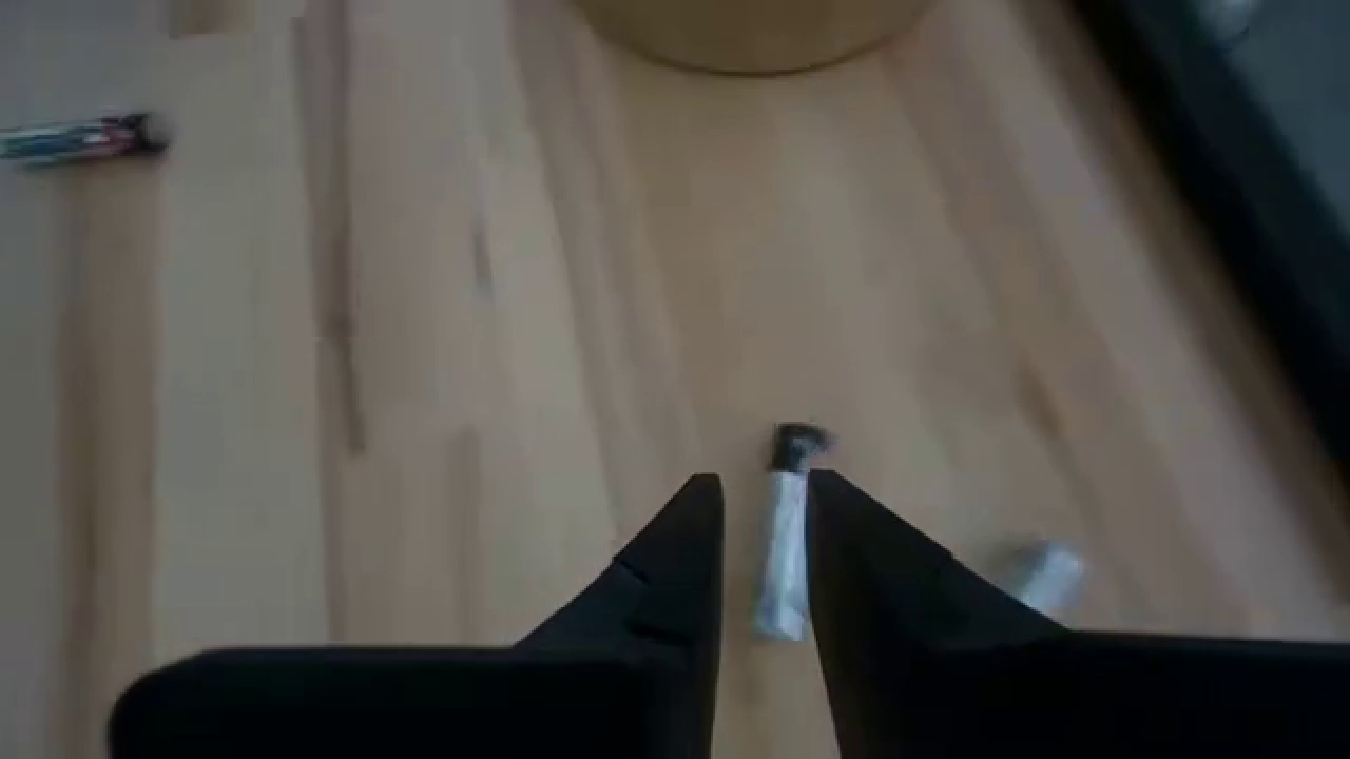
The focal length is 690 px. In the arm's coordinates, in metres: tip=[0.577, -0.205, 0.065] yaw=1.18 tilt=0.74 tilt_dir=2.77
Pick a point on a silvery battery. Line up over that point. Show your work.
Silvery battery: at (785, 553)
Where the gripper would land: (729, 554)
Error right in the image ≈ 0.012 m
Error up in the image ≈ -0.001 m
Image right, in the arm's axes = (cos(yaw), sin(yaw)) = (cos(1.18), sin(1.18)) = (0.381, 0.925)
Image up, in the arm's axes = (-sin(yaw), cos(yaw)) = (-0.925, 0.381)
Move = error right × image right + error up × image up = 0.012 × (0.381, 0.925) + (-0.001) × (-0.925, 0.381) = (0.005, 0.011) m
Target = tip + move = (0.577, -0.205) + (0.005, 0.011) = (0.582, -0.194) m
Distance to move = √(0.005² + 0.011²) = 0.012 m
Lined up before moving (within 0.02 m)? 0.012 < 0.02, so yes
